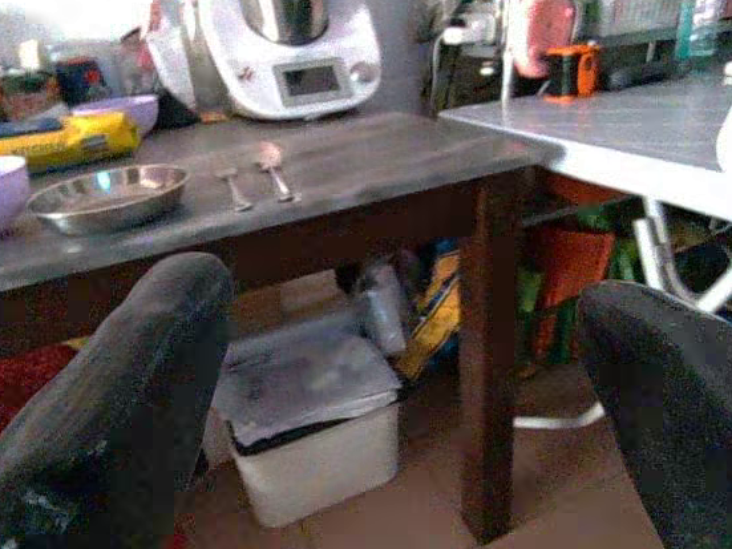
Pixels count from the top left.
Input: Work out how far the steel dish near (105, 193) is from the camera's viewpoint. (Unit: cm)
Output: about 54 centimetres
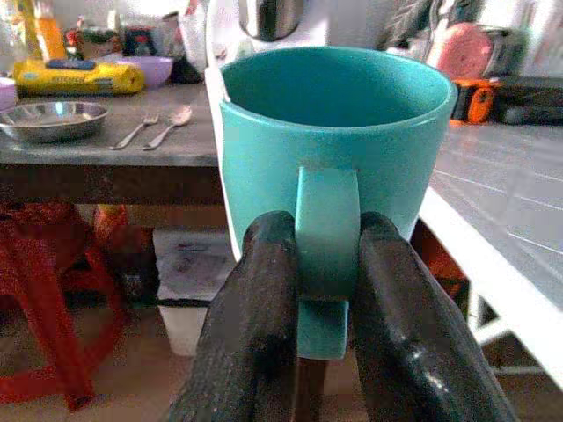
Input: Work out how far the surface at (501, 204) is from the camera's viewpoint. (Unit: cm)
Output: about 38 centimetres
